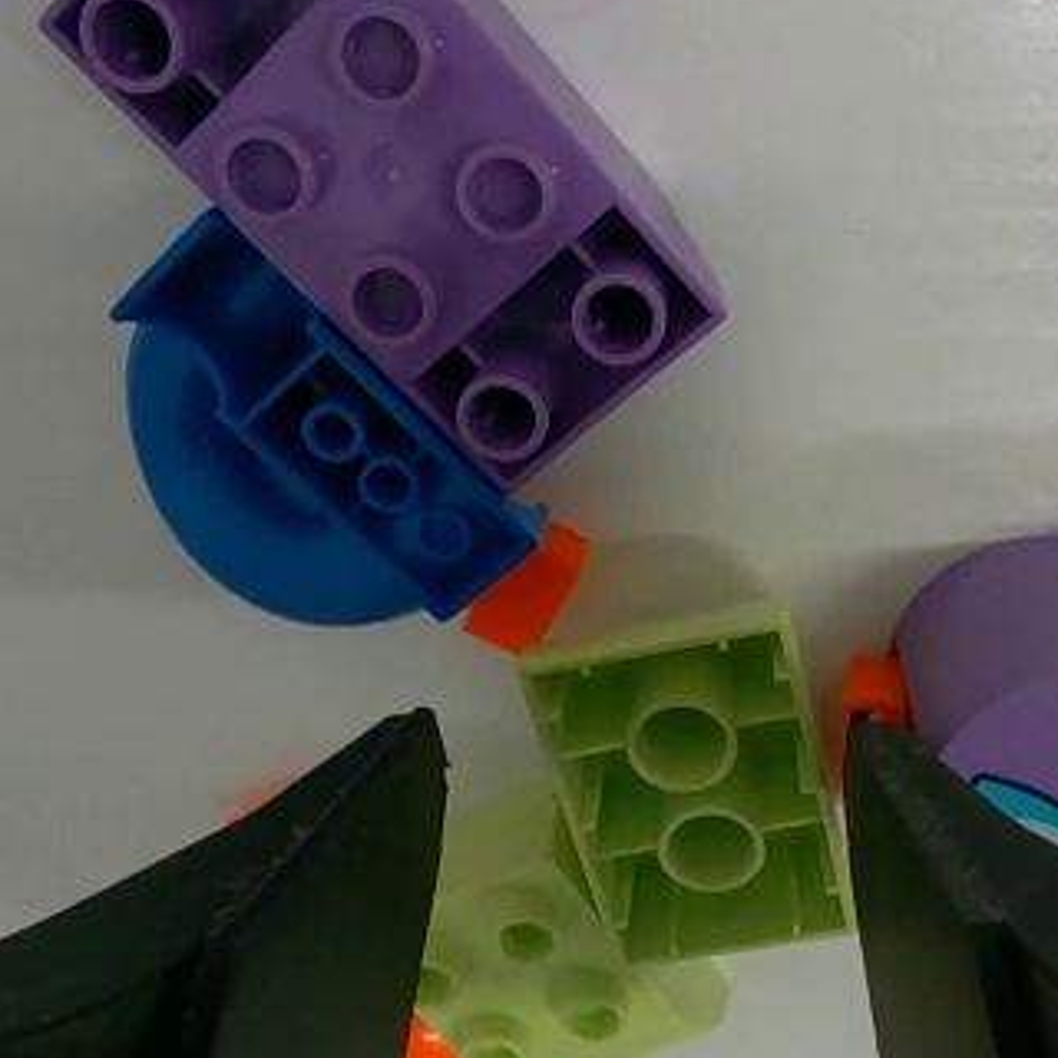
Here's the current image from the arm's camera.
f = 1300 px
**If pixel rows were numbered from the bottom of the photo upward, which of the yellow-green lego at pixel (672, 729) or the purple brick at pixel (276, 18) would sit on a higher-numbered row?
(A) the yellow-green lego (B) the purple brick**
(B) the purple brick

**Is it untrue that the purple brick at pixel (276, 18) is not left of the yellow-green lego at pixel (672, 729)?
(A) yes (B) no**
(A) yes

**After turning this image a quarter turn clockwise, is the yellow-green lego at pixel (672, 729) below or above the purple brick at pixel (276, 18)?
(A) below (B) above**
(A) below

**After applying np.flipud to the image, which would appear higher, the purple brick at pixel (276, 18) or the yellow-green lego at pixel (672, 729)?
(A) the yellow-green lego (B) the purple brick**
(A) the yellow-green lego

